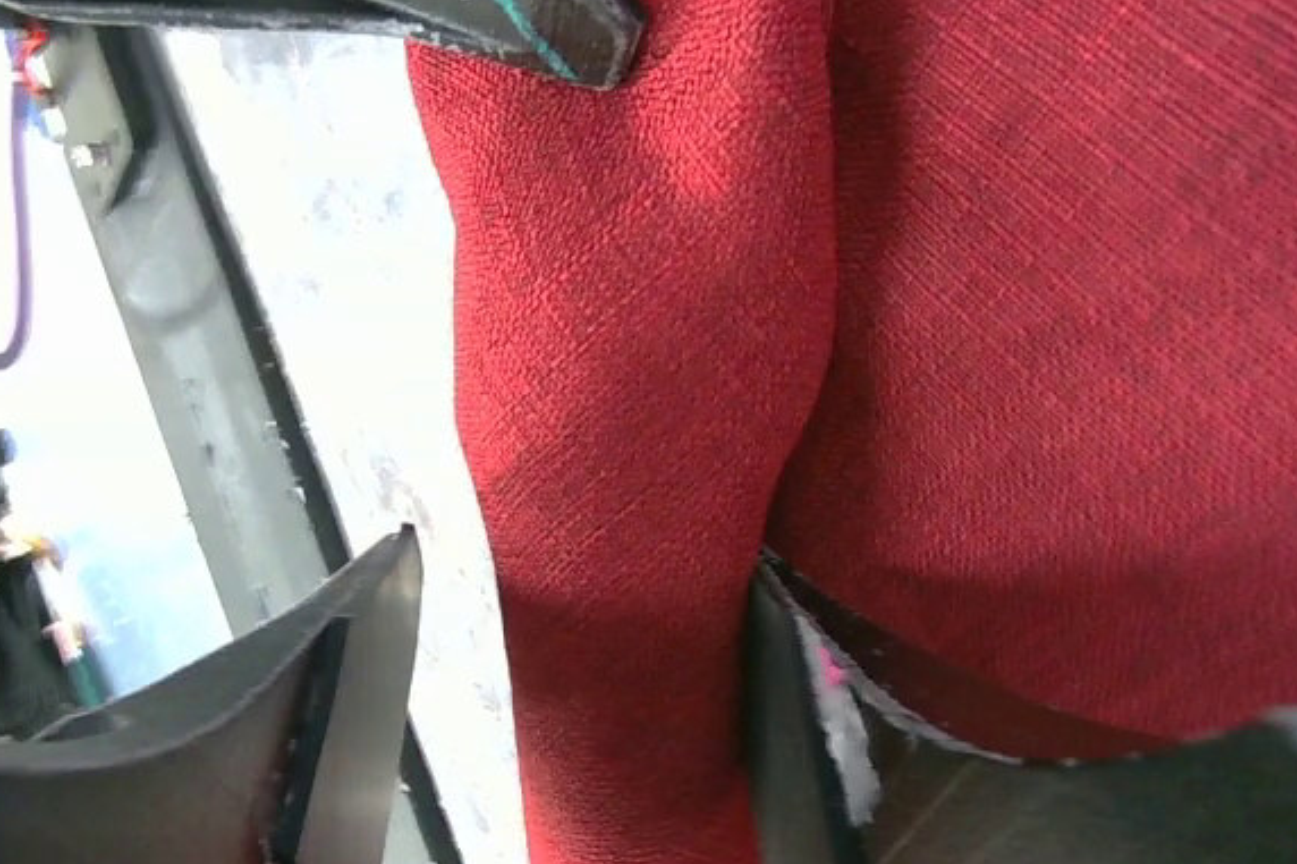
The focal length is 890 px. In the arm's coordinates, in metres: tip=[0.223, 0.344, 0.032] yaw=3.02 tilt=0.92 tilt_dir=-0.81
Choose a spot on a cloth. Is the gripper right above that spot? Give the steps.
Cloth: at (914, 284)
Where the gripper would land: (659, 515)
Error right in the picture ≈ 0.044 m
Error up in the picture ≈ 0.049 m
Picture right, in the arm's axes = (cos(yaw), sin(yaw)) = (cos(3.02), sin(3.02)) = (-0.993, 0.121)
Picture up, in the arm's axes = (-sin(yaw), cos(yaw)) = (-0.121, -0.993)
Move = error right × picture right + error up × picture up = 0.044 × (-0.993, 0.121) + 0.049 × (-0.121, -0.993) = (-0.050, -0.043) m
Goal = tip + move = (0.223, 0.344) + (-0.050, -0.043) = (0.173, 0.301) m
Distance to move = √((-0.050)² + (-0.043)²) = 0.066 m
Lined up (within 0.02 m)? 0.066 ≥ 0.02, so no
